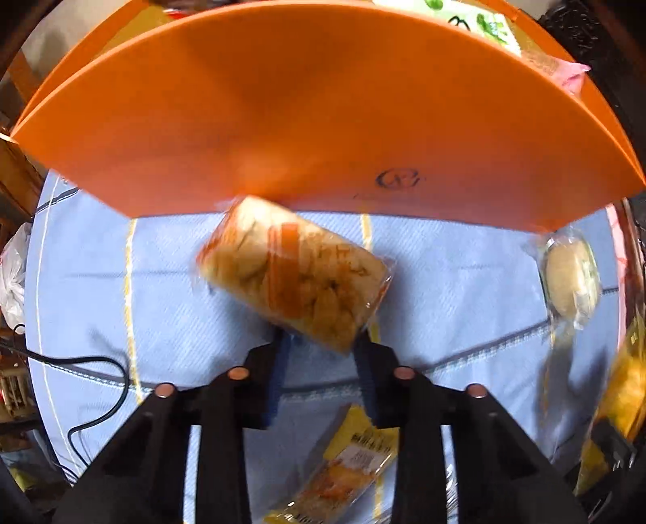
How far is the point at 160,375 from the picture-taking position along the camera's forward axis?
11.6cm

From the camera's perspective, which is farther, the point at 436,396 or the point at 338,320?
the point at 338,320

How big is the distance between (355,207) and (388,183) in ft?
0.099

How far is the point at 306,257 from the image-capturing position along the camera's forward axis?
0.099m

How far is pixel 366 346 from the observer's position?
9.5cm

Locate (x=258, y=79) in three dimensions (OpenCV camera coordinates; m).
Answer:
(-0.015, -0.047, 0.048)

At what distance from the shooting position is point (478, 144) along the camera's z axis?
0.066 m

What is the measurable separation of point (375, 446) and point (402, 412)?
2.60 inches

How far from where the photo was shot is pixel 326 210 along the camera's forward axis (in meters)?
0.133

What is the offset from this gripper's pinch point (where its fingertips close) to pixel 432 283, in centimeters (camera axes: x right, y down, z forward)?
(6.4, -2.4, 0.1)

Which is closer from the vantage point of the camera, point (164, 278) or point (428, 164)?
point (428, 164)

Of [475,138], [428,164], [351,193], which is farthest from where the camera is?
[351,193]

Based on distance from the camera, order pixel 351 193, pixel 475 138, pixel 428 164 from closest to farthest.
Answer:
pixel 475 138 → pixel 428 164 → pixel 351 193

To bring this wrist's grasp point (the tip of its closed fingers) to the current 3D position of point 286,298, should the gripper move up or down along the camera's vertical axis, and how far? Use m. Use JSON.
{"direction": "up", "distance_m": 0.022}

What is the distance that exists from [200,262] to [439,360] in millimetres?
136

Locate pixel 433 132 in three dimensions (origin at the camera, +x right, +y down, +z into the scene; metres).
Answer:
(0.036, -0.043, 0.065)

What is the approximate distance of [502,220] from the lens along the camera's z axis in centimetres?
12.8

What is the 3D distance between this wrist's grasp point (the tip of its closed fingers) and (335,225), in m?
0.058

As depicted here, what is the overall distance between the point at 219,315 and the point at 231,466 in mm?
91

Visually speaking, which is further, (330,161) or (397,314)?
(397,314)

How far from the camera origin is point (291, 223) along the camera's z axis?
0.339 feet

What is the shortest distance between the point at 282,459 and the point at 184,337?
0.296ft

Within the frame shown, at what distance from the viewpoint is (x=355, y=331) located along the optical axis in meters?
0.098

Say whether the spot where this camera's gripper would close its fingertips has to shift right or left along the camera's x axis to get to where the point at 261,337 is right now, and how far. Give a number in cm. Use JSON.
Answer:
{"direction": "left", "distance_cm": 3.0}

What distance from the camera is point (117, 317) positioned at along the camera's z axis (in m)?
0.120

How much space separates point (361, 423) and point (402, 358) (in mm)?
42

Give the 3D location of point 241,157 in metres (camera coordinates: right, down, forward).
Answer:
(-0.030, -0.041, 0.084)
